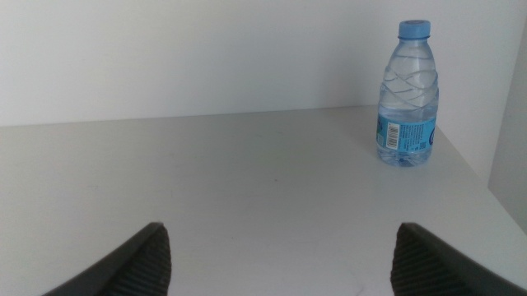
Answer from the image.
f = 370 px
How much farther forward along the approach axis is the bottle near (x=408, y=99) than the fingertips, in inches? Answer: Approximately 11.9 inches.
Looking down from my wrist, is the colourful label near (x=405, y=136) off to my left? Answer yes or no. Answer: No.
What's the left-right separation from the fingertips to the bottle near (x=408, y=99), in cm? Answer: Just about 15.1 centimetres to the right.
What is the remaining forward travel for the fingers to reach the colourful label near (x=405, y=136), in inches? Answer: 11.8 inches ahead.
